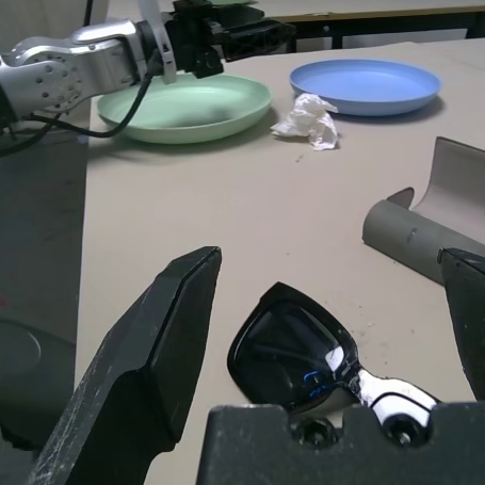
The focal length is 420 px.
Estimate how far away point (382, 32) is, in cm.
128.2
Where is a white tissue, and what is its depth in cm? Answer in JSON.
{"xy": [308, 119], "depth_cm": 41.2}
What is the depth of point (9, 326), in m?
0.361
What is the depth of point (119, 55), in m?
0.355
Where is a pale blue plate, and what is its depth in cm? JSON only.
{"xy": [362, 87], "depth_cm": 55.8}
